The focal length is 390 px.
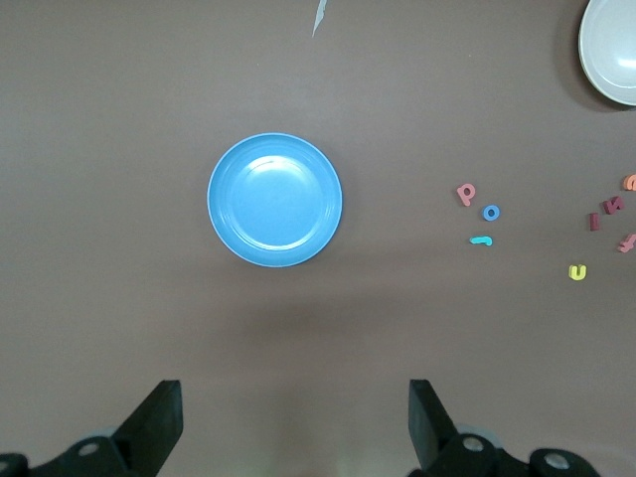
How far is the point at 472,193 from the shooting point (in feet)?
1.931

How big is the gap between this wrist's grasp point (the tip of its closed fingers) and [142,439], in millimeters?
65

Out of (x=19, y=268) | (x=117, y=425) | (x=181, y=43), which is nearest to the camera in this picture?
(x=181, y=43)

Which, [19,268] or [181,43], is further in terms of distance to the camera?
[19,268]

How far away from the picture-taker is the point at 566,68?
1.842 ft

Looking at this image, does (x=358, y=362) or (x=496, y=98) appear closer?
(x=496, y=98)

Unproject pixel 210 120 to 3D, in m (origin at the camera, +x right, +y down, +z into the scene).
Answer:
(-0.163, -0.180, 0.564)

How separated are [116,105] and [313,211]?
1.070 feet

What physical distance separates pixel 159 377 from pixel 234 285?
0.672 ft

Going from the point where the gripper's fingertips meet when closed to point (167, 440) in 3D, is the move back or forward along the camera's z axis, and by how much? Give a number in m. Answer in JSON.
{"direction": "back", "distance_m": 0.028}

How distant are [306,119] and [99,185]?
32.7cm

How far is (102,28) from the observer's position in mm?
539

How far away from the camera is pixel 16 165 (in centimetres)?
57.1

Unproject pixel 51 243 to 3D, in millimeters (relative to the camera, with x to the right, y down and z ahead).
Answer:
(-419, 2, 593)

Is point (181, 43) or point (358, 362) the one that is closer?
point (181, 43)

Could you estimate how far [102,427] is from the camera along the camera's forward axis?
2.143 feet

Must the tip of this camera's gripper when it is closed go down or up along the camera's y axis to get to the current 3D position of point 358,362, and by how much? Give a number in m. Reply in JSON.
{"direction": "down", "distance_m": 0.136}

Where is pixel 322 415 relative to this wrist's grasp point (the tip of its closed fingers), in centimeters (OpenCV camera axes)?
(1.3, 23.3, 49.1)

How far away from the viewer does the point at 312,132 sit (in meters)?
0.571

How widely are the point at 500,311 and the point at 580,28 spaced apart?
0.429 m

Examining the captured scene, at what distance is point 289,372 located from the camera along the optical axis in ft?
2.098

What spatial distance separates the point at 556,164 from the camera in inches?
23.13

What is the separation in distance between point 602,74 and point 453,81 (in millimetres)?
210

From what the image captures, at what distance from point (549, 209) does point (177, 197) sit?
57.6cm

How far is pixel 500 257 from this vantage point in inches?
24.12

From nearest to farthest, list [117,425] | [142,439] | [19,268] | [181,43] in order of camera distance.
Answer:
[142,439] < [181,43] < [19,268] < [117,425]

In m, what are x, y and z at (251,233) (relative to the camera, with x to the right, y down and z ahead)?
(-0.106, -0.015, 0.592)
